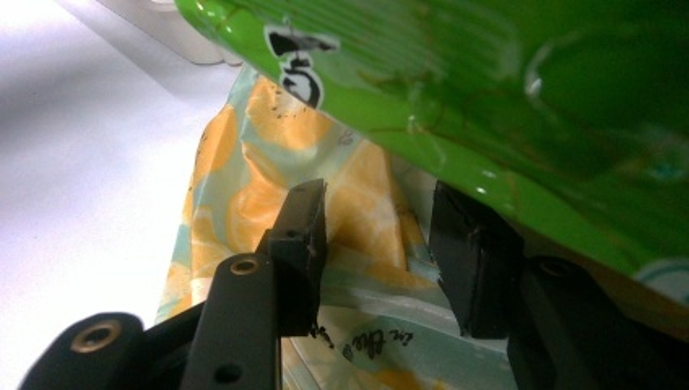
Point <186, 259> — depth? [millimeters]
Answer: About 113 mm.
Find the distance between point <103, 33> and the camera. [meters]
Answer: Roughly 0.239 m from the viewpoint.
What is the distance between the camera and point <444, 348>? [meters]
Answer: Estimated at 0.083 m.
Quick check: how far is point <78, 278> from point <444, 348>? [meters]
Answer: Roughly 0.141 m in a straight line.
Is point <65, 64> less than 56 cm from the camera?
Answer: Yes.
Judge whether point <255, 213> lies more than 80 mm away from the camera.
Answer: Yes.
